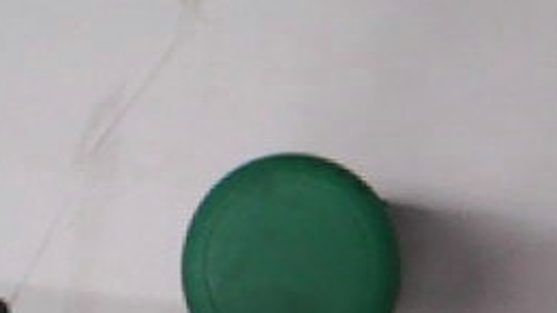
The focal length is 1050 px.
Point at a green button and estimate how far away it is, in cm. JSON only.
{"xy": [290, 251], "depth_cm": 18.6}
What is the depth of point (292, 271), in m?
0.18
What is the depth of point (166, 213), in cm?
26.6
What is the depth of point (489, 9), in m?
0.27
